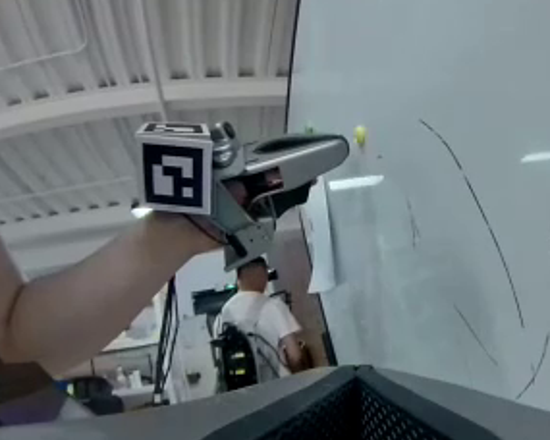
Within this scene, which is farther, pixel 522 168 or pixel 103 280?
pixel 103 280

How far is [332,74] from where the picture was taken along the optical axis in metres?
0.402

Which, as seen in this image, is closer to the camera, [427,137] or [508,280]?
[508,280]

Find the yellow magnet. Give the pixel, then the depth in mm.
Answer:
[359,137], 337 mm

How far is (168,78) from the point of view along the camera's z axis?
222.2cm

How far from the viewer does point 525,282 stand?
125 mm

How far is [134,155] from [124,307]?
10.091 feet

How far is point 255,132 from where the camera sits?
296.4 centimetres

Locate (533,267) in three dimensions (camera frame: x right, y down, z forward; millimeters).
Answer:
(141, 28, 119)

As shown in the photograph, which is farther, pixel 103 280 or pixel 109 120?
pixel 109 120

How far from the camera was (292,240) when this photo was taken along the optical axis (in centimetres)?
468.3

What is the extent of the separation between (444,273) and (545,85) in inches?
6.37

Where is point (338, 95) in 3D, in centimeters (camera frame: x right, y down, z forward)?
(8.5, -18.1, 39.3)

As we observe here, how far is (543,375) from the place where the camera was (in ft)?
0.370

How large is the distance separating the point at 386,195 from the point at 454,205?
0.366 ft

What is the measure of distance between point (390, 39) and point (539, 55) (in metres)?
0.164

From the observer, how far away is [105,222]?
12.045 feet

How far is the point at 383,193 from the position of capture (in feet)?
0.993
